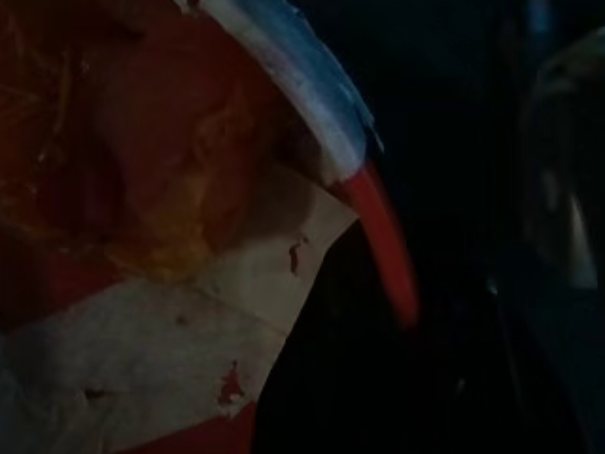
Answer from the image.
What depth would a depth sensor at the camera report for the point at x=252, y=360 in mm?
The camera is 148 mm from the point at x=252, y=360.
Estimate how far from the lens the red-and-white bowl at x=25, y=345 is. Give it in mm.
I'd say 159 mm.
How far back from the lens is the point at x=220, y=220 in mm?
It's roughly 134 mm from the lens.
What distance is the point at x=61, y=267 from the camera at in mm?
157 mm or so.
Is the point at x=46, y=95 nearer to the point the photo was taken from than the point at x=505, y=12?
Yes.
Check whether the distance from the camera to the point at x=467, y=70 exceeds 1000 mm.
No.
